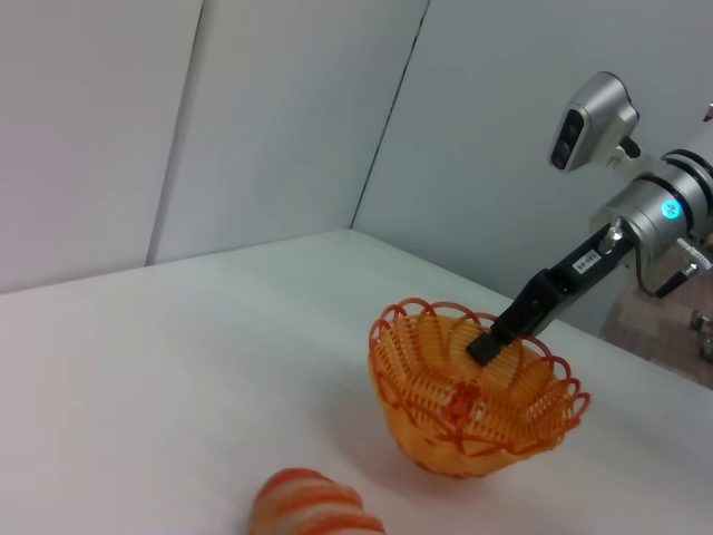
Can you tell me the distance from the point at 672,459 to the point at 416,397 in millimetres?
267

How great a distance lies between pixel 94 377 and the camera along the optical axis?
411 mm

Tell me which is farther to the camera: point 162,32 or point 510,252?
point 510,252

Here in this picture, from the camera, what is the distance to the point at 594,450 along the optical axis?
0.534m

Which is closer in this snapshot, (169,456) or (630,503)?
(169,456)

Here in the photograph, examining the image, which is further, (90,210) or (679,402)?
(679,402)

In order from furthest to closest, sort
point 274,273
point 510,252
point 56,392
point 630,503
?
point 510,252
point 274,273
point 630,503
point 56,392

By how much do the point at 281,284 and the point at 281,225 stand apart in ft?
0.453

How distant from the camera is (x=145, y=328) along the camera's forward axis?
19.20 inches

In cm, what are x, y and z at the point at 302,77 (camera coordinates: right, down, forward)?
(-4.6, -19.3, 67.7)

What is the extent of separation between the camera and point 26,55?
1.356 feet

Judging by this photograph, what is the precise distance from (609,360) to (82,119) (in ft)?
1.927

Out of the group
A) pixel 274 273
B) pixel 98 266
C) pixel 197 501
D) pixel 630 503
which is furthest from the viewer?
pixel 274 273

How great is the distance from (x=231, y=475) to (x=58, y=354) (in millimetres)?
141

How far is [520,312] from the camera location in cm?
45.3

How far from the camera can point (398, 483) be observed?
1.338 feet

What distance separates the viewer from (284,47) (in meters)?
0.631

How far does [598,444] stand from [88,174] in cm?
44.4

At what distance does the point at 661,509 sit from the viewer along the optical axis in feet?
1.568

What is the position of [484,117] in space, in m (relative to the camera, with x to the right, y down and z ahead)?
(0.171, -0.194, 0.861)

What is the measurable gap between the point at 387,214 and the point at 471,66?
219 millimetres

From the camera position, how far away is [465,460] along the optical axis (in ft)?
1.275

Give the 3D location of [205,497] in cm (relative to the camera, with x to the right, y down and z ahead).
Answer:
(-7.2, 11.4, 34.3)
